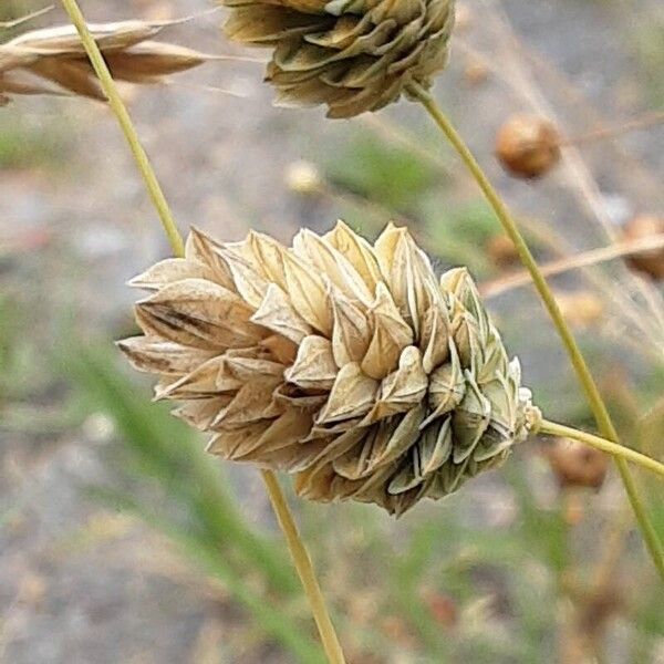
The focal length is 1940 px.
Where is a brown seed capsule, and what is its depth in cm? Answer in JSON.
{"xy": [332, 362], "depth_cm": 11.7}
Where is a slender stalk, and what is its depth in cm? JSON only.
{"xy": [304, 570], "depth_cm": 12.2}
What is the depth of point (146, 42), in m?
0.153
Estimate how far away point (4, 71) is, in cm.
14.4
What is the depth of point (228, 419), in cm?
11.4
